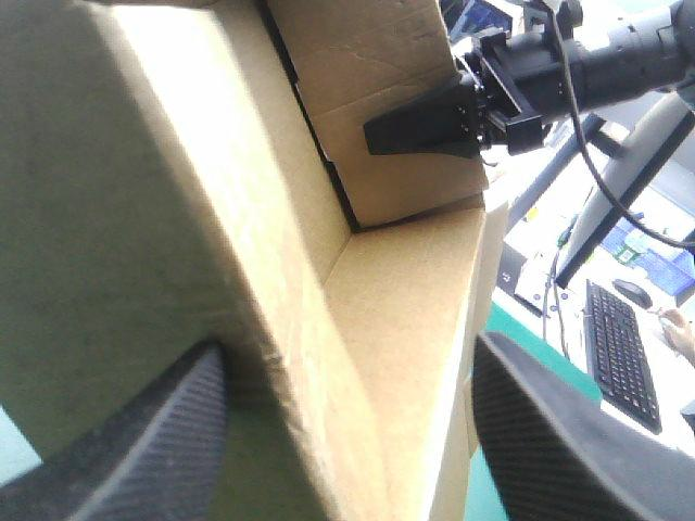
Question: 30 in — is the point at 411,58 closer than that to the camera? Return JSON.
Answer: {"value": true}

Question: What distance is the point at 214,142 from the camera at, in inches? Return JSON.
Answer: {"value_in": 4.5}

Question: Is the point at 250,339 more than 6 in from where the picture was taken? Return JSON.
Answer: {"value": false}

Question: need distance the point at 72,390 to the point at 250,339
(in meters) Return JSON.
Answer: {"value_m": 0.055}

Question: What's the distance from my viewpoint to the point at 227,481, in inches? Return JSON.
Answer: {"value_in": 5.3}

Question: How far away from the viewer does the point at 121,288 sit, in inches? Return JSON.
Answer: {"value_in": 4.6}

